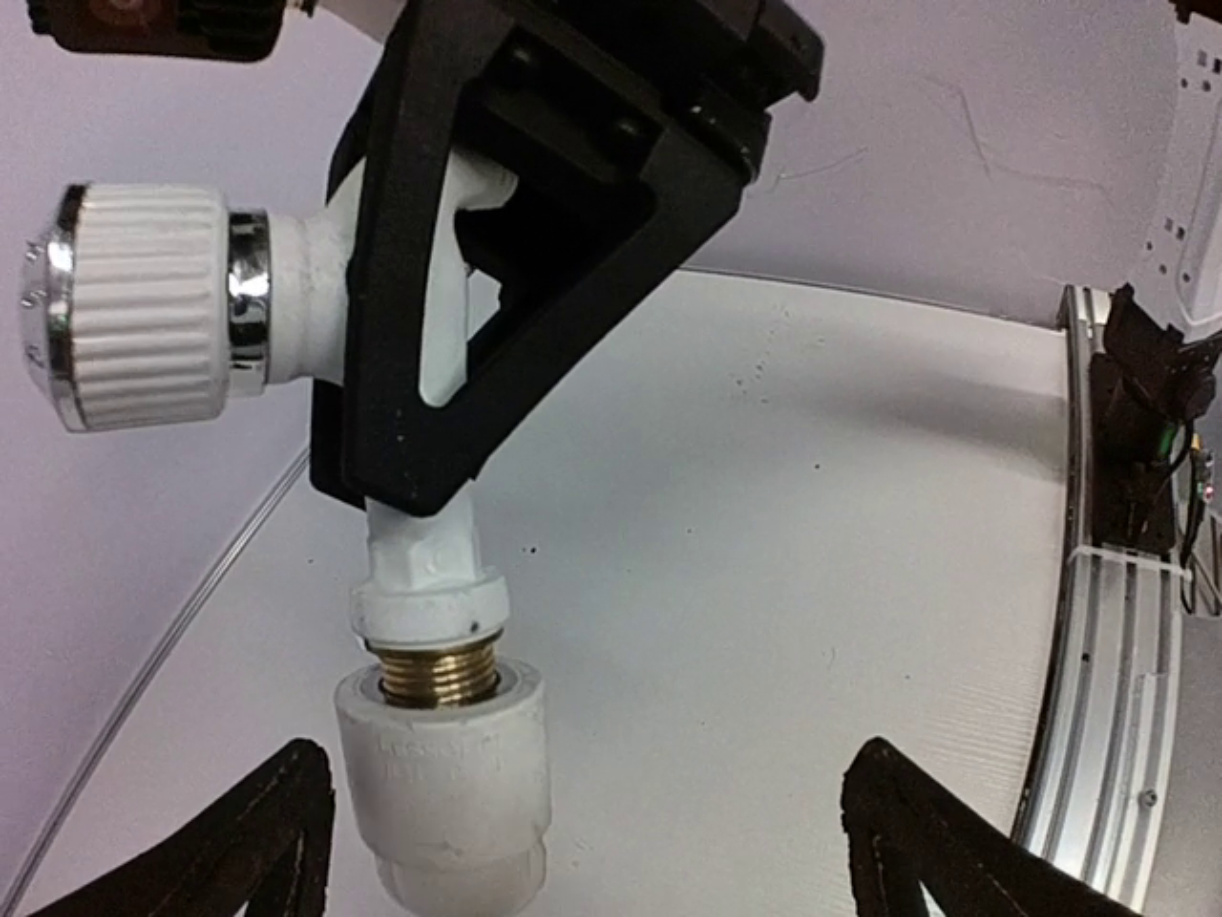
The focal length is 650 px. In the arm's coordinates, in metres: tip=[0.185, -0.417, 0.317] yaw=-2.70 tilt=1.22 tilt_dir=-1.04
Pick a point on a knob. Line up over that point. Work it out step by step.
Knob: at (146, 281)
Spot straight below the gripper: (716, 897)
Offset right in the image ≈ -0.042 m
Offset up in the image ≈ 0.035 m
Image right, in the arm's axes = (cos(yaw), sin(yaw)) = (cos(-2.70), sin(-2.70)) = (-0.904, -0.427)
Image up, in the arm's axes = (-sin(yaw), cos(yaw)) = (0.427, -0.904)
Move = offset right × image right + offset up × image up = -0.042 × (-0.904, -0.427) + 0.035 × (0.427, -0.904) = (0.053, -0.014) m
New position = tip + move = (0.185, -0.417) + (0.053, -0.014) = (0.238, -0.431) m
Length of the move = √(0.053² + (-0.014)²) = 0.055 m
Lined up before moving (within 0.02 m)? 0.055 ≥ 0.02, so no
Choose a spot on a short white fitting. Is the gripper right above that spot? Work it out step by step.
Short white fitting: at (451, 791)
Spot straight below the gripper: (716, 897)
Offset right in the image ≈ -0.022 m
Offset up in the image ≈ -0.004 m
Image right, in the arm's axes = (cos(yaw), sin(yaw)) = (cos(-2.70), sin(-2.70)) = (-0.904, -0.427)
Image up, in the arm's axes = (-sin(yaw), cos(yaw)) = (0.427, -0.904)
Move = offset right × image right + offset up × image up = -0.022 × (-0.904, -0.427) + (-0.004) × (0.427, -0.904) = (0.018, 0.013) m
New position = tip + move = (0.185, -0.417) + (0.018, 0.013) = (0.203, -0.404) m
Length of the move = √(0.018² + 0.013²) = 0.022 m
Lined up (within 0.02 m)? 0.022 ≥ 0.02, so no
